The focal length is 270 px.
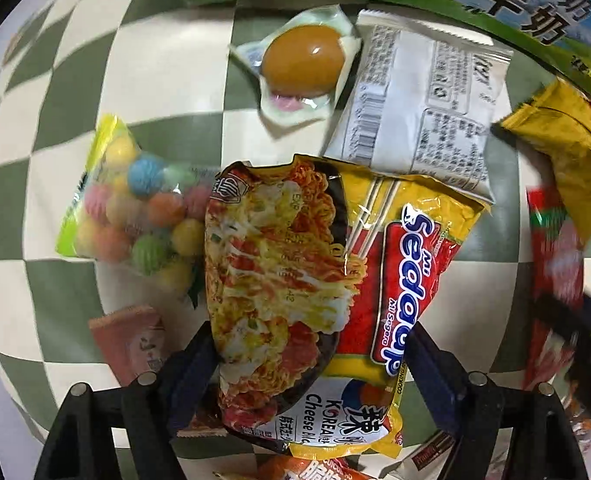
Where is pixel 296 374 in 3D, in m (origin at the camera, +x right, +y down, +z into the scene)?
(0.000, 0.048, 0.087)

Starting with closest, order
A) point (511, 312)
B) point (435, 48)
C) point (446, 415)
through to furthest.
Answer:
point (446, 415), point (435, 48), point (511, 312)

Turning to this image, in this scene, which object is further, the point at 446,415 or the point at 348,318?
the point at 348,318

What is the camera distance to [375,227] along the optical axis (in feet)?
0.278

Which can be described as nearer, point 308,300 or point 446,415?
point 446,415

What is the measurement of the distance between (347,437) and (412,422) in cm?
8.4

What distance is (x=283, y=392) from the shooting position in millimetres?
88

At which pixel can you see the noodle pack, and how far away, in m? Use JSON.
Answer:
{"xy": [309, 286], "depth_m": 0.087}

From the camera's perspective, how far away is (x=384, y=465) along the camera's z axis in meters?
0.141

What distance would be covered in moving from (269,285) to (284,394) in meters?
0.043

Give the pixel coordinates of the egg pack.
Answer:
(302, 63)

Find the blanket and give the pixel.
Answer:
(166, 65)

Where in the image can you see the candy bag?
(135, 213)

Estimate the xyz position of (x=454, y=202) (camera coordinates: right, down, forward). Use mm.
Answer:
(59, -15, 87)

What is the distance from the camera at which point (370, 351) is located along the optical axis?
0.084 meters

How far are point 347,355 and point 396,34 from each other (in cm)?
13.3

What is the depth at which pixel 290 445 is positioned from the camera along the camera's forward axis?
97mm

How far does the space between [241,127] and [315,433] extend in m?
0.140

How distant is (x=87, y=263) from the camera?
128mm

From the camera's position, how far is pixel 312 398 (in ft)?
0.286

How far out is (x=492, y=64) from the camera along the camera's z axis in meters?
0.077

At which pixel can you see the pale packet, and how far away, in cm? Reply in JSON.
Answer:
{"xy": [422, 104], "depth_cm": 9.0}
